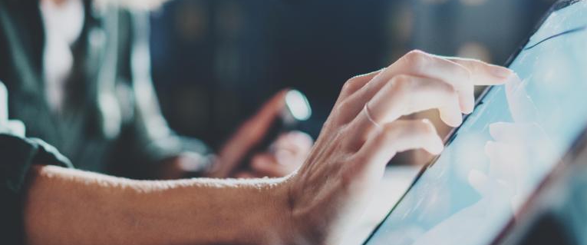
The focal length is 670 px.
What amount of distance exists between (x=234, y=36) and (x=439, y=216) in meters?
2.81

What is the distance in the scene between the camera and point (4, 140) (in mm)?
654

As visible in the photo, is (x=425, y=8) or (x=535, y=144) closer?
(x=535, y=144)

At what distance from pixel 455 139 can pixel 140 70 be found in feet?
3.76

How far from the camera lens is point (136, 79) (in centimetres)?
160

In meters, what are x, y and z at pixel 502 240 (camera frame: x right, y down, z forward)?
(0.12, 0.07, 0.39)

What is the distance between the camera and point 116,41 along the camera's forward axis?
4.86ft

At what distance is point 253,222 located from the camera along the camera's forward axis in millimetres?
628

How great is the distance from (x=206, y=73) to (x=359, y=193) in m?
2.73

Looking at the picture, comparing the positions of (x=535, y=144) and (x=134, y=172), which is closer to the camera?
(x=535, y=144)

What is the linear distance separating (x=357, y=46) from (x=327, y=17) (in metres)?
0.21

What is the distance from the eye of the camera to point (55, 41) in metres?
1.15

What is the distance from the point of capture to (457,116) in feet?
1.91

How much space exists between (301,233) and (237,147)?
0.54 meters

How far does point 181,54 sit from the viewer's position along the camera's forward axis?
323cm

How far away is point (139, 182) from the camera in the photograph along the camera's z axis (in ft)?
2.23

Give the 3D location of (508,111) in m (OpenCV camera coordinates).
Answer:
(0.17, -0.01, 0.55)

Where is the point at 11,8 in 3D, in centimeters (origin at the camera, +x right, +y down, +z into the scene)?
(-43, -17, 98)

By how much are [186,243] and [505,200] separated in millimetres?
316

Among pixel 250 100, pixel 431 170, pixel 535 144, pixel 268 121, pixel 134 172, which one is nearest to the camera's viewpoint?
pixel 535 144

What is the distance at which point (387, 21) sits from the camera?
11.0 feet

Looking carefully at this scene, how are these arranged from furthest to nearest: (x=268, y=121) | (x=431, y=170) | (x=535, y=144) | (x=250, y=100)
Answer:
1. (x=250, y=100)
2. (x=268, y=121)
3. (x=431, y=170)
4. (x=535, y=144)
